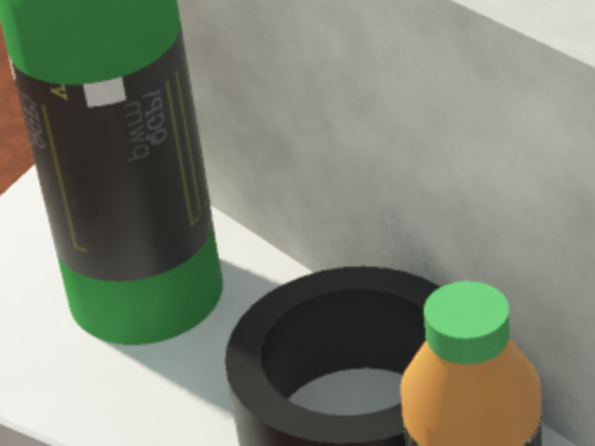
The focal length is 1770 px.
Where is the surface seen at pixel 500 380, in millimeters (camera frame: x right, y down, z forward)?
(73, 56, 642)

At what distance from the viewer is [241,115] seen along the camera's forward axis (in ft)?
2.74

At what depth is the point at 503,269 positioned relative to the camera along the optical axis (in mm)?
733

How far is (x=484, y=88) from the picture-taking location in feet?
2.23

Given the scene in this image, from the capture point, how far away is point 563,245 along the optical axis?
0.69m

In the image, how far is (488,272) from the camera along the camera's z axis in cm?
74.3

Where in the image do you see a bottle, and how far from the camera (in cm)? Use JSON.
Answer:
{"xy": [474, 445], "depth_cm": 64.7}

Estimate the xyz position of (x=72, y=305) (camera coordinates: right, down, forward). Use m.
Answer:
(-0.107, 0.039, 0.838)

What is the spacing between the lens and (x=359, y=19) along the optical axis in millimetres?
722

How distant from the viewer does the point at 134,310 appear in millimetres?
816

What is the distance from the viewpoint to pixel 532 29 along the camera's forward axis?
64.9 cm
